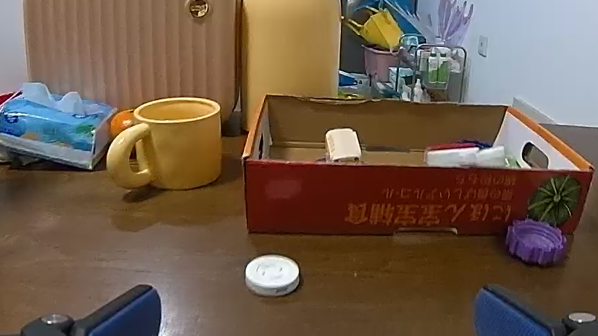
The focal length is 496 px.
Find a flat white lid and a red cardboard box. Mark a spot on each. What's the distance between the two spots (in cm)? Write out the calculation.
Flat white lid: pixel (272, 276), depth ≈ 35.9 cm
Red cardboard box: pixel (414, 200), depth ≈ 42.2 cm
Offset across the image ≈ 12.8 cm
Depth offset = 42.2 - 35.9 = 6.3 cm
Straight-line distance = sqrt(offset across the image^2 + depth offset^2) = sqrt(12.8^2 + 6.3^2) = 14.3 cm
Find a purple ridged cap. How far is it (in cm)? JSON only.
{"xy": [536, 241], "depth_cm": 39.8}
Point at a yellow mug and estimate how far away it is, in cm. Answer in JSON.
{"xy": [173, 152], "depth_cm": 49.0}
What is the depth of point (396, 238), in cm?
43.4
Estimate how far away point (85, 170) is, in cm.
54.0
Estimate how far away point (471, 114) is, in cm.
62.9
